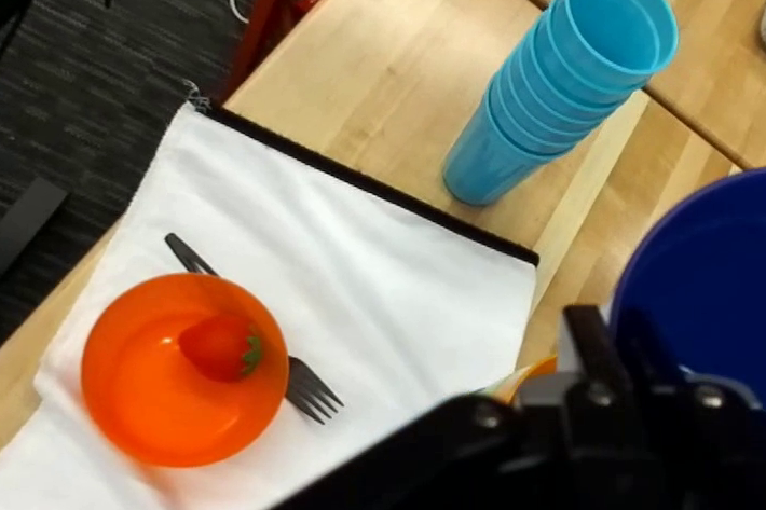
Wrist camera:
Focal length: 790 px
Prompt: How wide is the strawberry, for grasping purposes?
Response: 4.2 cm

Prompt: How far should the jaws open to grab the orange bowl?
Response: 11.9 cm

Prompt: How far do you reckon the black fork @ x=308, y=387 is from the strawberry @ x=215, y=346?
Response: 7.6 cm

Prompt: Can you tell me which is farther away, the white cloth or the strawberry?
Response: the white cloth

